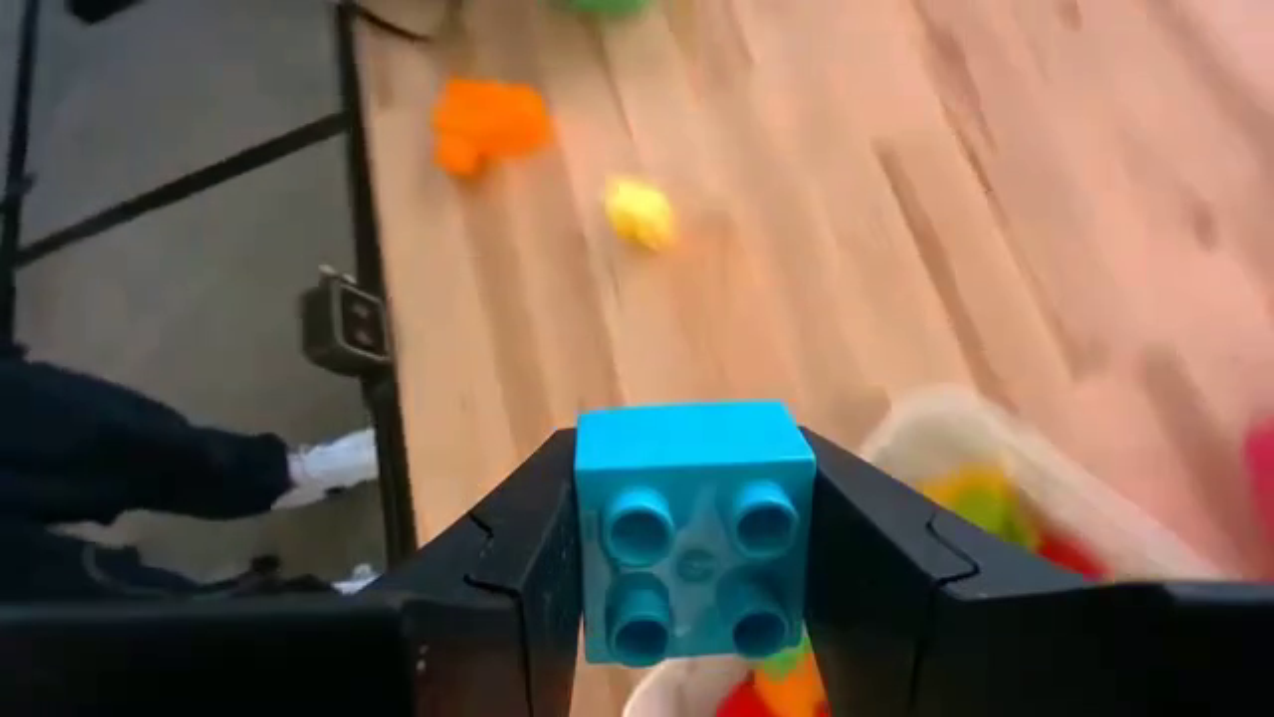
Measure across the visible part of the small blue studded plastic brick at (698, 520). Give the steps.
Real size ≈ 3.7 cm
Endpoints: (693, 405), (705, 656)
Size in the image = √((705 - 693)² + (656 - 405)²) = 251 px
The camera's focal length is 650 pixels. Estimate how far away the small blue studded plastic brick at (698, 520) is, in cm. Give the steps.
Distance = focal length × real size / size in the image = 650 × 3.7 / 251 = 9.6 cm
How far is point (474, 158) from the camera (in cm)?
42.5
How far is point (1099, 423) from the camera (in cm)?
30.5
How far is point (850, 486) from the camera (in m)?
0.08
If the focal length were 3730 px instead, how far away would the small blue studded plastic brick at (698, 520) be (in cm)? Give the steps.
Distance = focal length × real size / size in the image = 3730 × 3.7 / 251 = 55.0 cm
